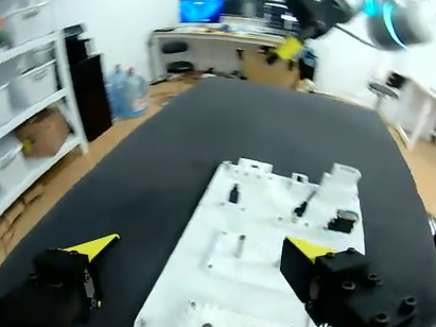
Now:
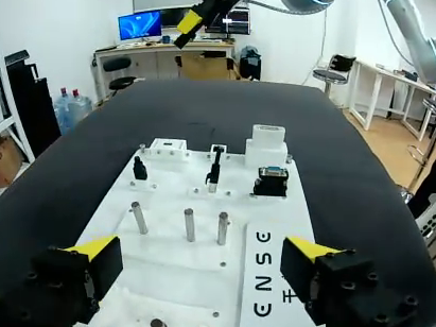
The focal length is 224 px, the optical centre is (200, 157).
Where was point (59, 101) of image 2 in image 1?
[112, 77]
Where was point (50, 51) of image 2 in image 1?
[106, 27]
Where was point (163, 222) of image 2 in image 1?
[254, 247]
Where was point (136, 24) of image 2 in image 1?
[196, 9]
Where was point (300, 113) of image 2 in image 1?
[363, 142]
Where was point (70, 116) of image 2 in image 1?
[122, 93]
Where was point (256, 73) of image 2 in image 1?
[310, 74]
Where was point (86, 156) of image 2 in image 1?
[167, 161]
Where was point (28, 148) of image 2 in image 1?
[78, 121]
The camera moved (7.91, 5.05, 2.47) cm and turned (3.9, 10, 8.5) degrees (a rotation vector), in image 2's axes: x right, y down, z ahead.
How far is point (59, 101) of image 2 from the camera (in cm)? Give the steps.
Same point in image 1: (112, 77)
Lens distortion: too large to triangulate
Depth: about 175.8 cm
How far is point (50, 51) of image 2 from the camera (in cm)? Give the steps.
Same point in image 1: (106, 27)
Lens distortion: too large to triangulate
Depth: about 164.9 cm
